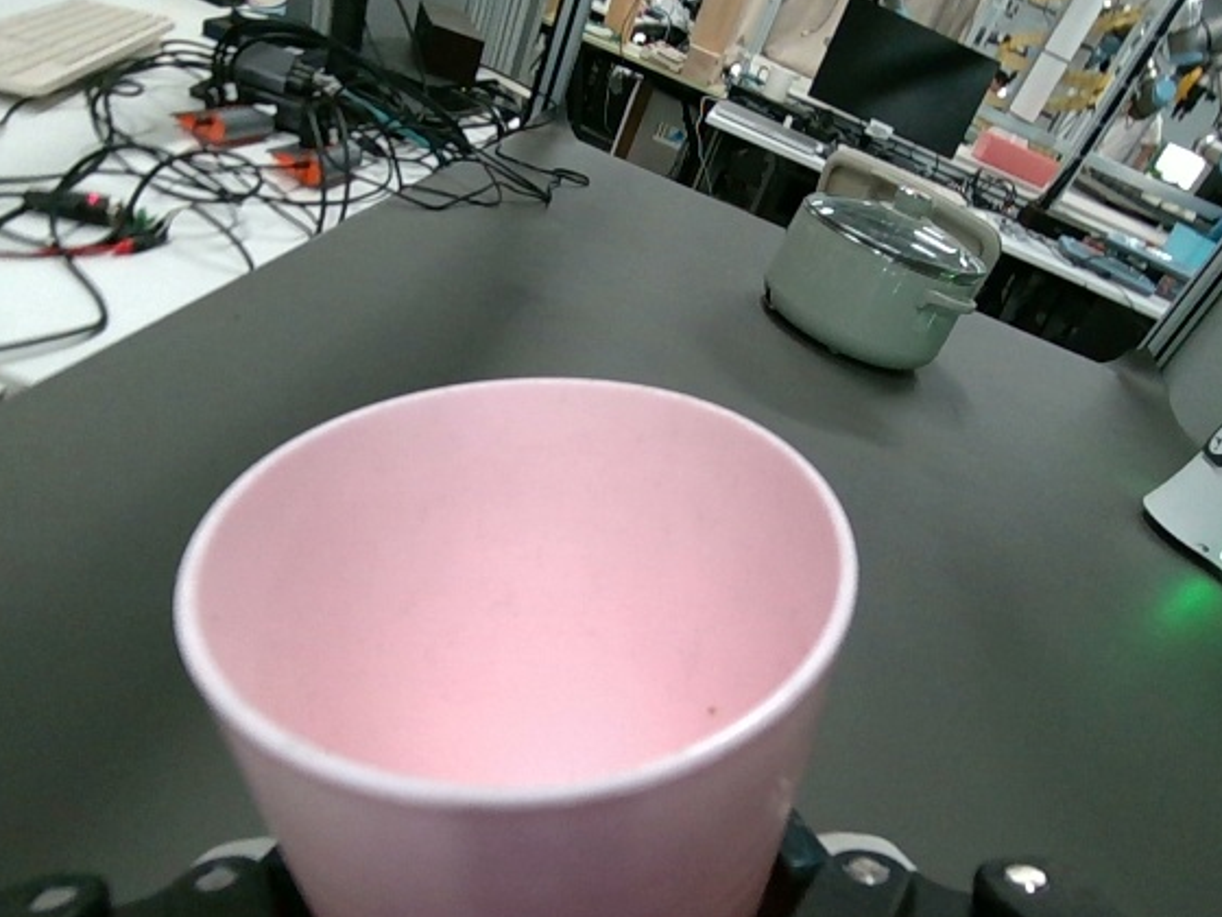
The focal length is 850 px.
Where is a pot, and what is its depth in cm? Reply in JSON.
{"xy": [873, 280], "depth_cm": 96.1}
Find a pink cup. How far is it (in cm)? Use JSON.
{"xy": [509, 629], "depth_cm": 14.1}
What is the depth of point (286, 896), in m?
0.120
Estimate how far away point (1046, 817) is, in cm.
49.9
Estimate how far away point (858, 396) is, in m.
0.954
